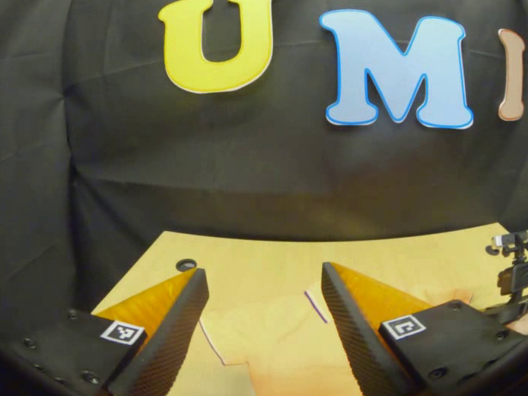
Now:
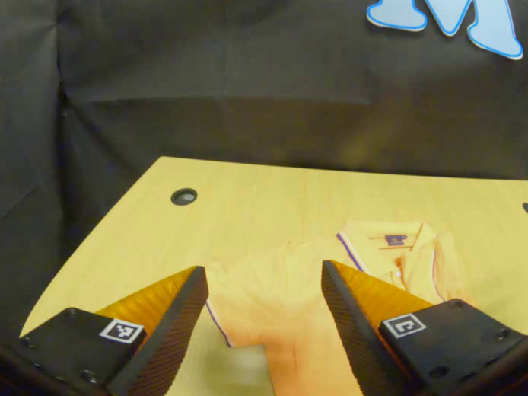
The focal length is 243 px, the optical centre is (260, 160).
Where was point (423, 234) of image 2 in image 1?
hidden
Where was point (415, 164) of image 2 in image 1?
[377, 230]
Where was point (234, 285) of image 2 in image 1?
[227, 326]
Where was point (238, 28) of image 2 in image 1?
[223, 131]
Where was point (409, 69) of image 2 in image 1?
[364, 157]
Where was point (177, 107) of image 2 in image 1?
[177, 193]
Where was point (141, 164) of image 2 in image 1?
[148, 236]
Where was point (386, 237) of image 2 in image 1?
hidden
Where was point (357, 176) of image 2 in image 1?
[327, 245]
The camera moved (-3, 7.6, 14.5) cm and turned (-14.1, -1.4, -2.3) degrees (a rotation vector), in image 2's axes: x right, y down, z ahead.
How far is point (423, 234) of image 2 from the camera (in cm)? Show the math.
Match in image 1: hidden, so can't triangulate
Depth ≈ 34.8 cm
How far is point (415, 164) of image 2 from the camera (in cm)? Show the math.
Match in image 1: (377, 230)
Lens distortion: too large to triangulate
Depth ≈ 50.8 cm
